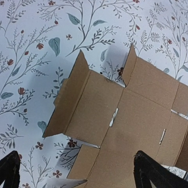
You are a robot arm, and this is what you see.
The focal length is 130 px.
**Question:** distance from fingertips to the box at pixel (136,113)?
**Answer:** About 14.3cm

